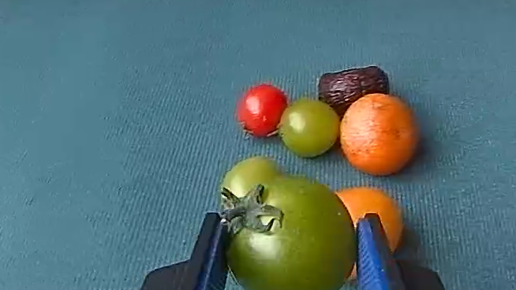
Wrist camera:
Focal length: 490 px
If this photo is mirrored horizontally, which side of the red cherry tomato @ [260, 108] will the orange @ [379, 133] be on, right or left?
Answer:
left
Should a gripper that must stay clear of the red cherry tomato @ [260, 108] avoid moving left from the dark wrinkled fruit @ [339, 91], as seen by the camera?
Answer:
yes
